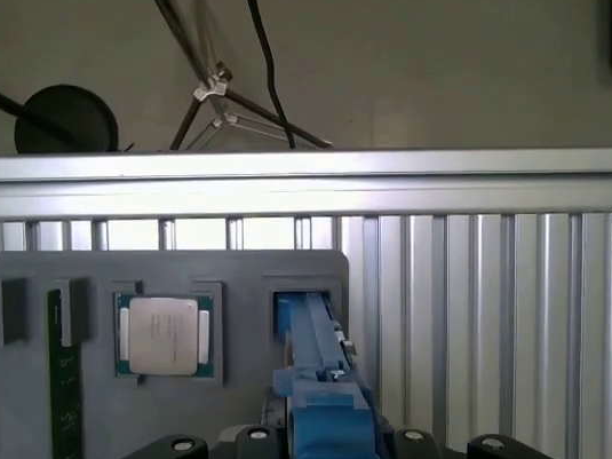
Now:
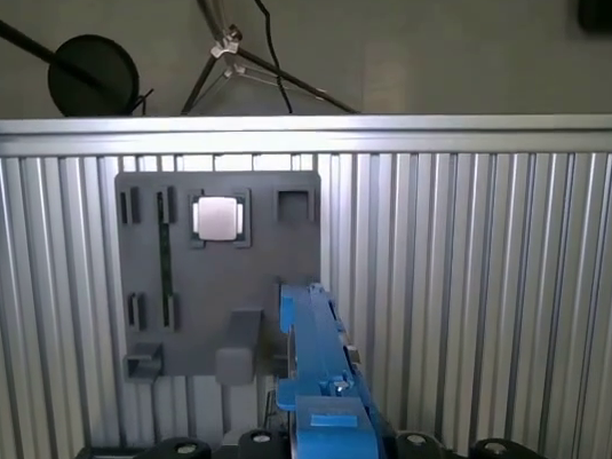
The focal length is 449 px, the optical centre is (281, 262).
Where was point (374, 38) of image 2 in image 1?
[385, 86]
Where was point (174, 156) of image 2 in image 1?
[92, 222]
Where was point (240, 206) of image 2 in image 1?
[205, 315]
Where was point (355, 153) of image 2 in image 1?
[406, 217]
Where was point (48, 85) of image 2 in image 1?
[14, 140]
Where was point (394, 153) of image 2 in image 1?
[473, 216]
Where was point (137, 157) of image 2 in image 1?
[30, 224]
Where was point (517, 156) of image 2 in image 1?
out of view
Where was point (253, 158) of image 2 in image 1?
[228, 226]
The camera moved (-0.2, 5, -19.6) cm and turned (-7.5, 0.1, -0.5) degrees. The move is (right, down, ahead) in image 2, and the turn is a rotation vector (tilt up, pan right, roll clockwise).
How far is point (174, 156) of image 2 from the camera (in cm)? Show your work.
Match in image 1: (92, 222)
Lens distortion: small
With the camera's turn undone = (92, 222) rotated by (7.5, -0.1, 0.5) degrees = (88, 160)
Shift in x = 88 - 174 = -86 px
Pixels from centre = 88 - 281 = -193 px
Depth = (focal length * move right - pixels from centre * move ahead) / shift = (449 * (-0.2) - (-193) * (-19.6)) / (-86) = (-89.8 - 3782.8) / (-86) = -3872.6 / (-86) = 45.0 cm
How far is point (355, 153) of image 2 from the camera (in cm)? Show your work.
Match in image 1: (406, 217)
Lens distortion: small
With the camera's turn undone = (406, 217) rotated by (7.5, -0.1, 0.5) degrees = (409, 158)
Shift in x = 409 - 355 = 54 px
Pixels from centre = 409 - 281 = 128 px
Depth = (focal length * move right - pixels from centre * move ahead) / shift = (449 * (-0.2) - 128 * (-19.6)) / 54 = (-89.8 - (-2508.8)) / 54 = 2419 / 54 = 44.8 cm
